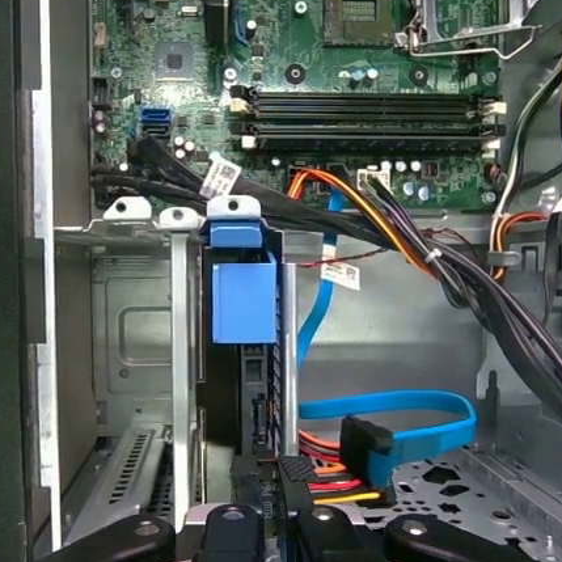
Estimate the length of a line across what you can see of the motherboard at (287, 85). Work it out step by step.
Physical size: about 24.3 cm
Edge pixels: (93, 85), (498, 85)
Apparent size = 498 - 93 = 405 px
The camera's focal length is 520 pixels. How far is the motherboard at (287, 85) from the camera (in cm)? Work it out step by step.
Depth = focal length * physical size / apparent size = 520 * 24.3 / 405 = 31.2 cm
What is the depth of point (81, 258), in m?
0.29
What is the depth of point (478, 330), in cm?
33.5
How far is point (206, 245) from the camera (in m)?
0.17
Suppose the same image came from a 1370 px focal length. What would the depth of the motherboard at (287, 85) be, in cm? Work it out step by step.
Depth = focal length * physical size / apparent size = 1370 * 24.3 / 405 = 82.2 cm
